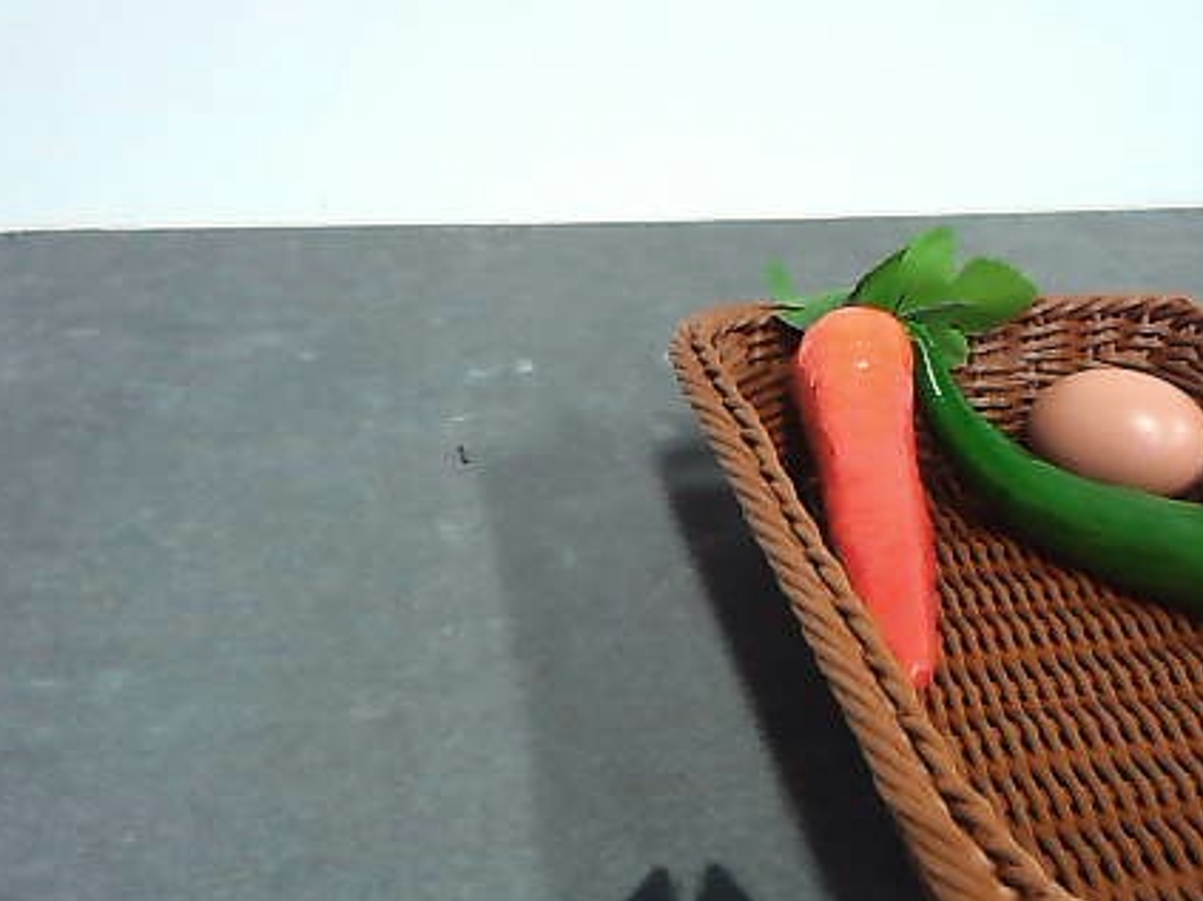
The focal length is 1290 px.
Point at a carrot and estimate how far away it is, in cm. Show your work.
Location: (854, 365)
Opposite edges: (822, 503), (921, 492)
Size in pixels = sqrt((921 - 822)^2 + (503 - 492)^2) = 100 px
Actual size ≈ 2.8 cm
Distance = focal length * actual size / size in pixels = 1290 * 2.8 / 100 = 36.1 cm
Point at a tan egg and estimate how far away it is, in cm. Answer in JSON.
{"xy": [1127, 427], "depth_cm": 41.2}
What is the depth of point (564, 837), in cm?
30.6
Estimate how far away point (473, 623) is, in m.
0.382
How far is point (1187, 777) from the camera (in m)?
0.316
